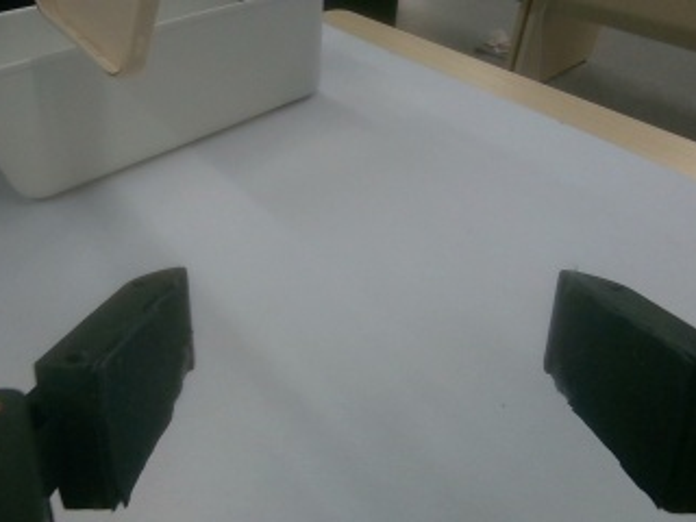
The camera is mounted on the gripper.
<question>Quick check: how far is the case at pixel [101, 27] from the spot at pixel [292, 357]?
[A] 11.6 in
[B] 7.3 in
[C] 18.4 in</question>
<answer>[B]</answer>
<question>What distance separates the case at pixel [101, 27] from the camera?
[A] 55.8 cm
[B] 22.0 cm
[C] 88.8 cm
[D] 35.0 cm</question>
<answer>[B]</answer>
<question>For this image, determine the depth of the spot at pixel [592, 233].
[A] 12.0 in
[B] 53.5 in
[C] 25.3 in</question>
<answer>[A]</answer>
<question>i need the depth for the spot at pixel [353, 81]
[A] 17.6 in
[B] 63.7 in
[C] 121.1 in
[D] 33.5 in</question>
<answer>[A]</answer>
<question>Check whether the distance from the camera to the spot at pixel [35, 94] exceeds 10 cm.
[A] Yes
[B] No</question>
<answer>[A]</answer>
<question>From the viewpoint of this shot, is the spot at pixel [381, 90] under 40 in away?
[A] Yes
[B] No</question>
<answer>[A]</answer>
